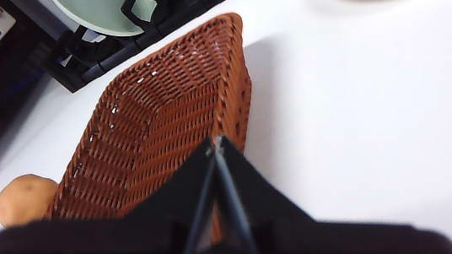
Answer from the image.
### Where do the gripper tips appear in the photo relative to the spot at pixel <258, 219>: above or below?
The gripper tips appear above the spot at pixel <258, 219> in the photo.

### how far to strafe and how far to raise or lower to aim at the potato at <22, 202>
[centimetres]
Move the gripper 18.4 cm left and 17.3 cm down.

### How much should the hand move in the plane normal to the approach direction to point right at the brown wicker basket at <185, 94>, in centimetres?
The alignment correction needed for the brown wicker basket at <185, 94> in the gripper's frame is 3.5 cm left and 11.1 cm down.

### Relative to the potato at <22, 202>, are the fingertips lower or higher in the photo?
In the photo, the fingertips appear higher than the potato at <22, 202>.

